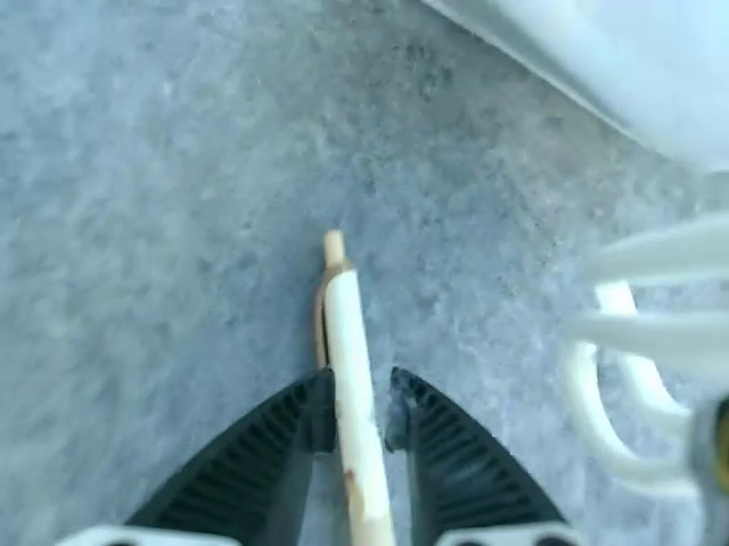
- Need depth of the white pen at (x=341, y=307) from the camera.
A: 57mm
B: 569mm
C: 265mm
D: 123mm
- D
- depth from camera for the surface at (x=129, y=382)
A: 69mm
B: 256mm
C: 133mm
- C
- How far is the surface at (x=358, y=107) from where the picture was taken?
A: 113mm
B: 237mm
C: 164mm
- C
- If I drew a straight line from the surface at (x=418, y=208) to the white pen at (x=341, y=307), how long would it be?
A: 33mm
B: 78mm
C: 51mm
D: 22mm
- C
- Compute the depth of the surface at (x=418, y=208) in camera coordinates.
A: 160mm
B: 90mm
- A
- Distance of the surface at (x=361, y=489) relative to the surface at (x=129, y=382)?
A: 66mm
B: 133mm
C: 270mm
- A
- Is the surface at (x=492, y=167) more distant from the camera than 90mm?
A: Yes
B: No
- A
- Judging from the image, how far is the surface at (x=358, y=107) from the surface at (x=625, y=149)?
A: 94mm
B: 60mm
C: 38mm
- A
